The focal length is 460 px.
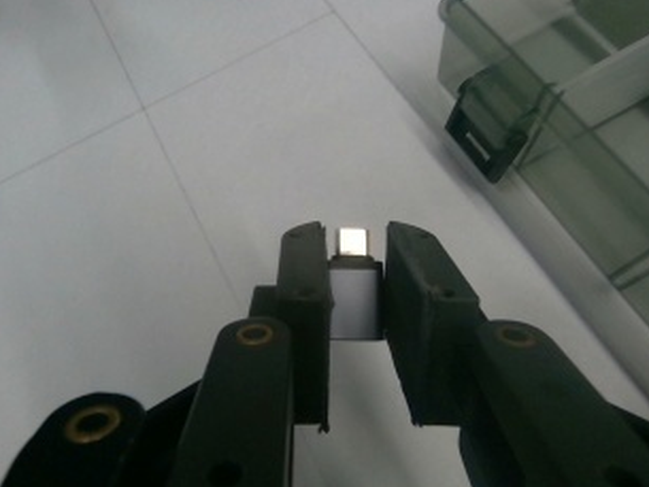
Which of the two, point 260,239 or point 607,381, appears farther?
point 260,239

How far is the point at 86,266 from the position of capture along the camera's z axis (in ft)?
0.550

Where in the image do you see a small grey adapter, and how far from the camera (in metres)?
(352, 294), 0.091 metres

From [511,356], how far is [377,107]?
0.436ft

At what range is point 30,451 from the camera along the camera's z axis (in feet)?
0.168

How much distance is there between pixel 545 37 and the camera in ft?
0.594

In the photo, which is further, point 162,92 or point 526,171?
point 162,92

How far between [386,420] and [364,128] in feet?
0.340

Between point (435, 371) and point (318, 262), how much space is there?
2.8 centimetres

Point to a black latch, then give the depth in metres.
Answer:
[481, 130], 0.144 metres

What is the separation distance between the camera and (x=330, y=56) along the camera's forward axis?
0.191m

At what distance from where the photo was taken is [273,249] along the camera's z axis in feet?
0.533

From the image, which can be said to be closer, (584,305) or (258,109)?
(584,305)

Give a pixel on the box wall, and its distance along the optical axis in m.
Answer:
[552, 113], 0.123 m

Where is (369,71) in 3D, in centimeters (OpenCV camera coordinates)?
(1.8, -6.9, 18.6)

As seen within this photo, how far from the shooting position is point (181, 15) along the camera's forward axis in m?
0.208

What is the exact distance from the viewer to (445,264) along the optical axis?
8.3cm

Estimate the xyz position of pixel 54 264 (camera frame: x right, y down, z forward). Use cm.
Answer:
(-10.1, 0.8, 16.9)

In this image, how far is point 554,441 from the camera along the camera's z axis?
50 millimetres

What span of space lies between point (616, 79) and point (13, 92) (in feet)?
0.777
